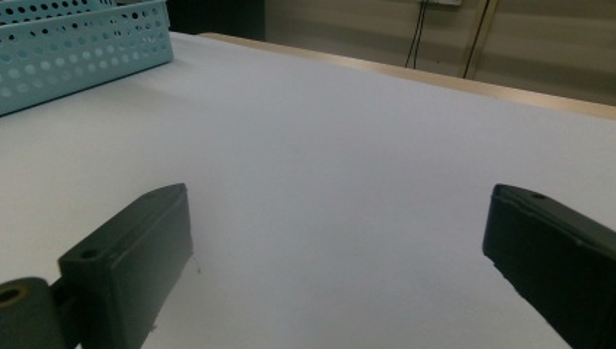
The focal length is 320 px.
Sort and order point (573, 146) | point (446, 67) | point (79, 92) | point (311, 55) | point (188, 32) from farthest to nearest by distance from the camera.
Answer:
point (446, 67)
point (188, 32)
point (311, 55)
point (79, 92)
point (573, 146)

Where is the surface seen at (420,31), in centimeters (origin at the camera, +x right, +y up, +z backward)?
(48.4, 61.0, -134.3)

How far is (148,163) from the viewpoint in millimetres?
269

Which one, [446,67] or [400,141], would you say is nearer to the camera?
[400,141]

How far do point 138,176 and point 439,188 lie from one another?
0.237m

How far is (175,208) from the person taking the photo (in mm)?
74

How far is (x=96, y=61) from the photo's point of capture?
0.388m

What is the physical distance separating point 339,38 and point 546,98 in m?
1.256

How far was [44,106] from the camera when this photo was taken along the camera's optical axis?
14.07 inches

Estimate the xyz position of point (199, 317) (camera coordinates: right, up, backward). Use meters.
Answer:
(-0.055, -0.074, -0.162)

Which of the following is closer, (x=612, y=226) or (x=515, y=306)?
(x=515, y=306)

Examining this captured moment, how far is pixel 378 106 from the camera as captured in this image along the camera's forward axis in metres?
0.354

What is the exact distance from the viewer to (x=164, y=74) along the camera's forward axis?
1.419 ft

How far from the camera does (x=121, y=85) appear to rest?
1.329 ft

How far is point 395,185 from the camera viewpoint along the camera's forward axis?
24.3cm

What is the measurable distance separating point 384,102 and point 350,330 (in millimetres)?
269

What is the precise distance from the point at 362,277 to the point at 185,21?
118.3 cm

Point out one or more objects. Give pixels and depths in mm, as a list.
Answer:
- basket (73, 51): 364 mm
